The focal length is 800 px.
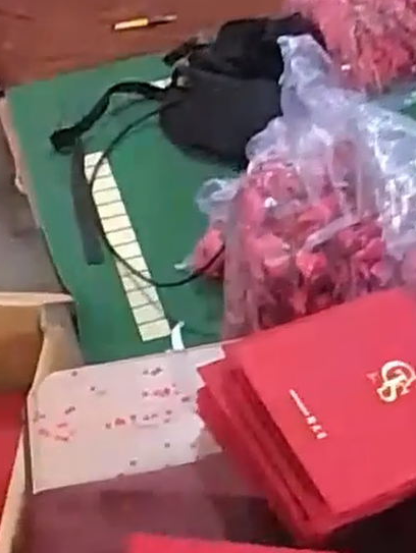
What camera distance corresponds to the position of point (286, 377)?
0.55 m

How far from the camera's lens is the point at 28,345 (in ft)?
2.95

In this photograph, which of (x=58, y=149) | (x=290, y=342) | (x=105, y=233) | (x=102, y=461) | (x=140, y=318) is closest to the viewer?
(x=290, y=342)

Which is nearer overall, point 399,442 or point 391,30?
point 399,442

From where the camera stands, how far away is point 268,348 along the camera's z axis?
55.8 centimetres

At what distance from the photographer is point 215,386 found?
23.03 inches

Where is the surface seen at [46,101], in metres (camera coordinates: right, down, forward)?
(-0.313, -0.335, 1.597)

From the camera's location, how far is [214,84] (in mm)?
1351

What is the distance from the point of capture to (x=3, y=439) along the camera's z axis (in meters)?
0.88

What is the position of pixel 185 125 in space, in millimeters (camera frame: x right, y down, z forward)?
(-38, -242, 1345)

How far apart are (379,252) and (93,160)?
0.67 metres

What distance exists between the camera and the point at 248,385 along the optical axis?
554 mm

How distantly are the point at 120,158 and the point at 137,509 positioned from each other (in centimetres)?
86.1

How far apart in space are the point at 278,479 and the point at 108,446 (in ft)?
0.52

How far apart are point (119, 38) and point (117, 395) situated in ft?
3.42

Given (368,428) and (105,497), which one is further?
(105,497)

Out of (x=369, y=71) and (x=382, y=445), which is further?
(x=369, y=71)

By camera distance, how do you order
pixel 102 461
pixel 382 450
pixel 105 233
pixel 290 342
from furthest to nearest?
pixel 105 233 → pixel 102 461 → pixel 290 342 → pixel 382 450

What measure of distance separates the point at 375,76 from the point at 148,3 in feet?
1.81

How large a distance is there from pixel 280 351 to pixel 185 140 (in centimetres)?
83.8

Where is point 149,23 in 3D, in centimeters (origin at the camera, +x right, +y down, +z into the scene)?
(-11.0, -46.5, 155.8)

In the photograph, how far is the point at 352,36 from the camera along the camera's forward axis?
133.6 cm

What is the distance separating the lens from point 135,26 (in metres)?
1.56
